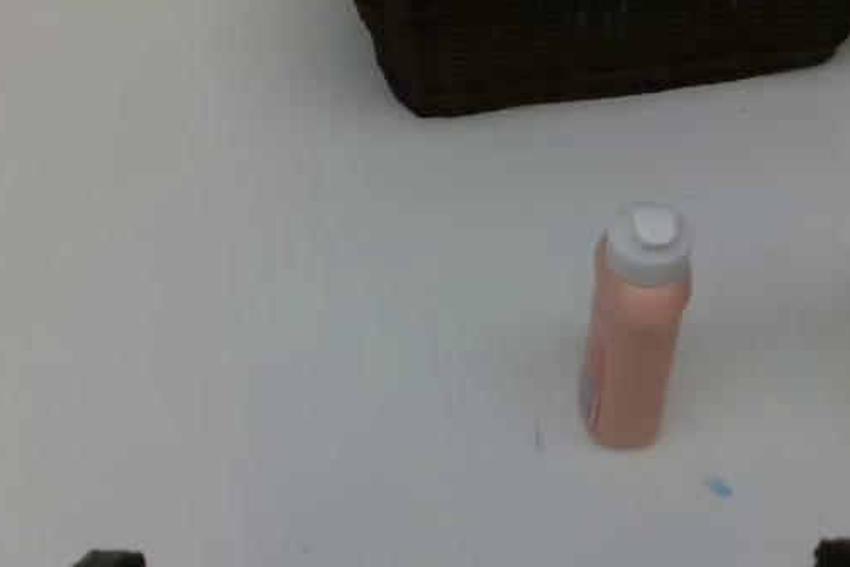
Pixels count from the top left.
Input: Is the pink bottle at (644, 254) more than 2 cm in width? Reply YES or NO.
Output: YES
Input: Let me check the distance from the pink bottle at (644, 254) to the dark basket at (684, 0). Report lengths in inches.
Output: Somewhere around 8.3 in.
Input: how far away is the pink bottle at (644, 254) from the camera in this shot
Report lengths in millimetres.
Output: Estimated at 340 mm.
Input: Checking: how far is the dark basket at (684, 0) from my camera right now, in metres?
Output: Around 0.495 m.
